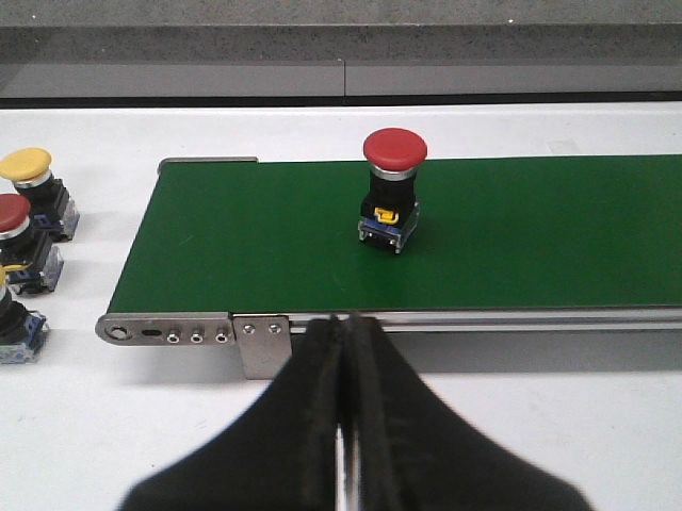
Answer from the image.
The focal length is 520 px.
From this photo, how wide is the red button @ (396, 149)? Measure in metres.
0.04 m
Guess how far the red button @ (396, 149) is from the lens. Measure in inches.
12 in
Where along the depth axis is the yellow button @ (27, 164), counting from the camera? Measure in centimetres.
41 cm
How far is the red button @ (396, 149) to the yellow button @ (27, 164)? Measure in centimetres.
29 cm
